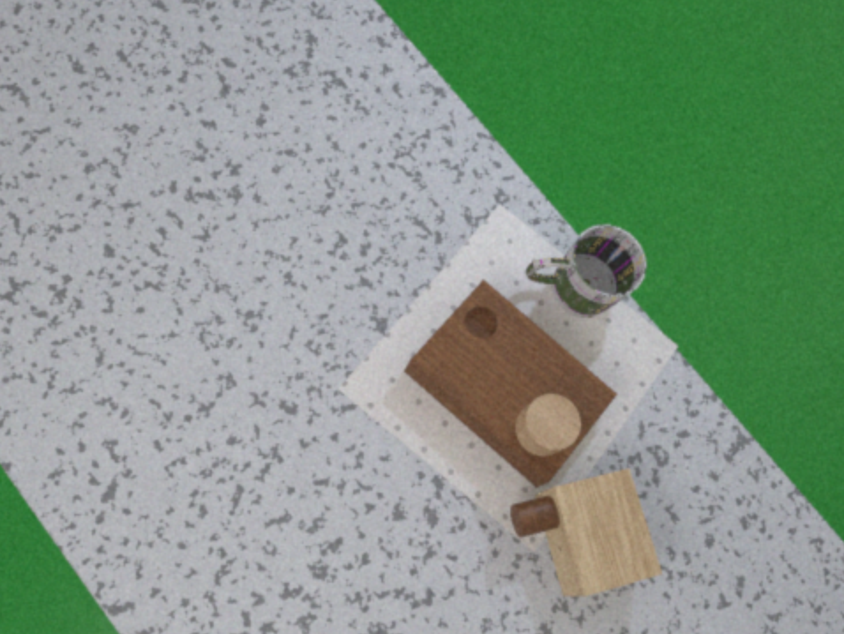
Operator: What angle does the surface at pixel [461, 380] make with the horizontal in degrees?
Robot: Approximately 0 degrees.
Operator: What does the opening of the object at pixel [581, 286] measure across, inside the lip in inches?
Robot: Approximately 3 inches.
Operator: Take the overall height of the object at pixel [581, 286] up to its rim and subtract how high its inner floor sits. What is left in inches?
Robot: Approximately 3 inches.
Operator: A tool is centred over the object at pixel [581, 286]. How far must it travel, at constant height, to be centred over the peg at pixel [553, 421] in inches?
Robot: Approximately 7 inches.
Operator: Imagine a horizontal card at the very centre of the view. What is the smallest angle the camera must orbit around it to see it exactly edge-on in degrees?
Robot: Approximately 69 degrees.
